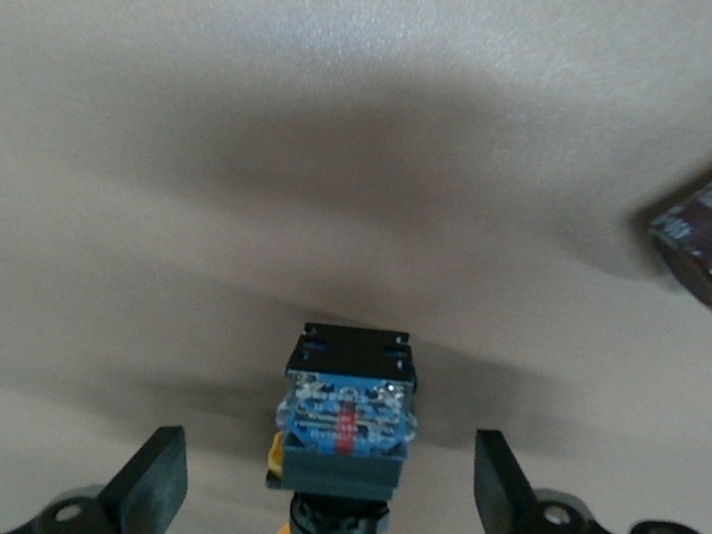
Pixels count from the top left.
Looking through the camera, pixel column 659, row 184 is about 136 millimeters away.
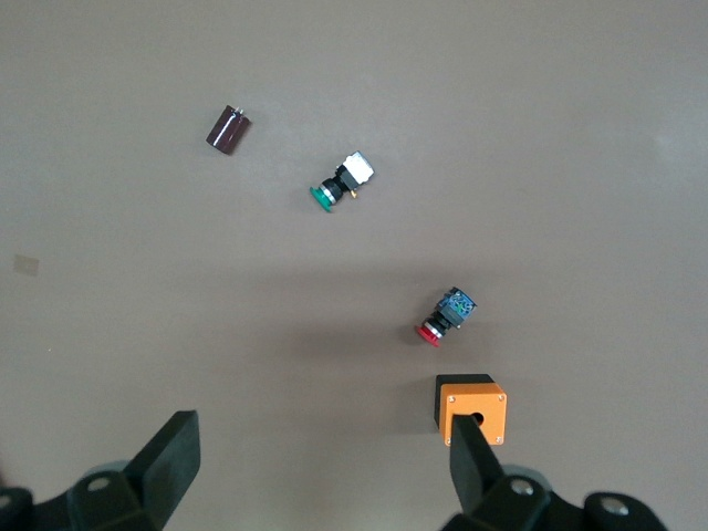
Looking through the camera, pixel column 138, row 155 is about 532 millimeters away.
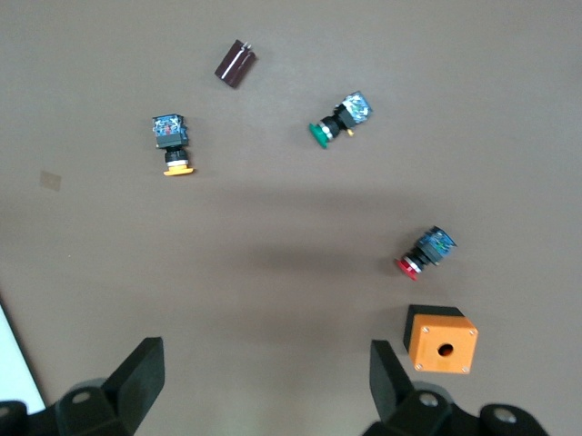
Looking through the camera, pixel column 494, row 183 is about 487 millimeters away.
